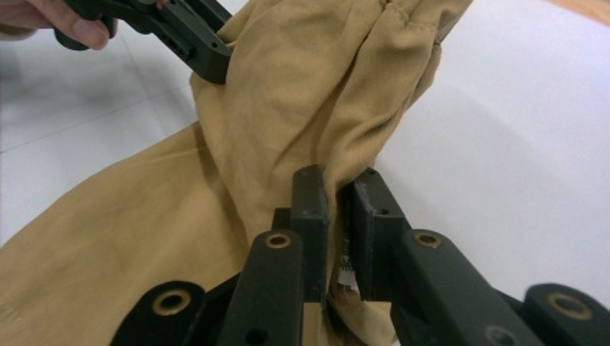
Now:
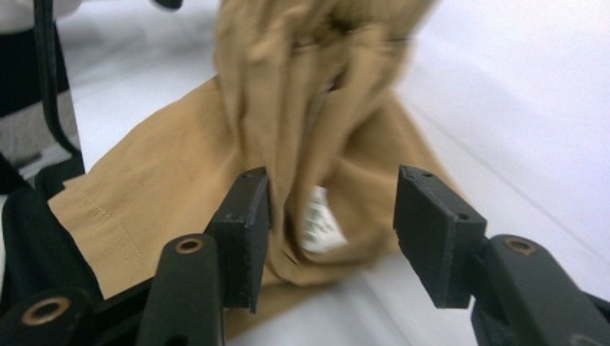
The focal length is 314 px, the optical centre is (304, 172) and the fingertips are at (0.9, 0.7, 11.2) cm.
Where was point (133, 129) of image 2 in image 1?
[63, 195]
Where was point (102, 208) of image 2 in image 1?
[10, 304]
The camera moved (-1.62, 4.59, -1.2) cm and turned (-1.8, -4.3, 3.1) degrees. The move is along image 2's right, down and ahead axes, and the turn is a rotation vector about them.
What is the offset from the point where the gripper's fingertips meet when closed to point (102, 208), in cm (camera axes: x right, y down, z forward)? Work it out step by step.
Match in image 1: (10, 304)
Lens distortion: small
Without the rotation = (10, 304) rotated by (1.8, 4.3, -3.1) degrees = (61, 299)
Parallax in y = 299 − 208 = 91 px
Pixels from centre = 299 − 172 = 127 px
Depth = (focal length × move down − pixels from centre × move ahead) / parallax = (314 × 4.59 − 127 × (-1.2)) / 91 = (1441.26 − (-152.4)) / 91 = 1593.66 / 91 = 17.5 cm
Right of the camera = (x − centre x) × depth / focal length = (102 − 304) × 17.5 / 314 = -11.3 cm
Down from the camera = (y − centre y) × depth / focal length = (208 − 172) × 17.5 / 314 = 2.0 cm
Offset = (right, down, depth) − fingertips = (-11.3, 2.0, 17.5) − (0.9, 0.7, 11.2) = (-12.2, 1.3, 6.3) cm
Between the fingers? no
